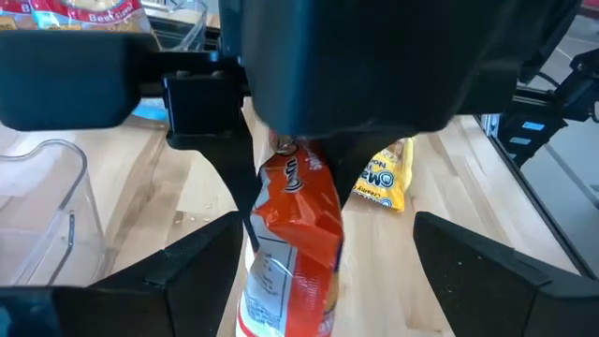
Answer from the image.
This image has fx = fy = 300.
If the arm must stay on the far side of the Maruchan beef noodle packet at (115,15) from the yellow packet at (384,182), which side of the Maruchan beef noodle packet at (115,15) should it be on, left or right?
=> Left.
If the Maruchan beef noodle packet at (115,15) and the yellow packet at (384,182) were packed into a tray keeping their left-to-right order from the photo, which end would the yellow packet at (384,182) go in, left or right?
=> Right.
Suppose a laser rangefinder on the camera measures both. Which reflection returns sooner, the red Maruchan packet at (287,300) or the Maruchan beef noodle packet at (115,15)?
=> The red Maruchan packet.
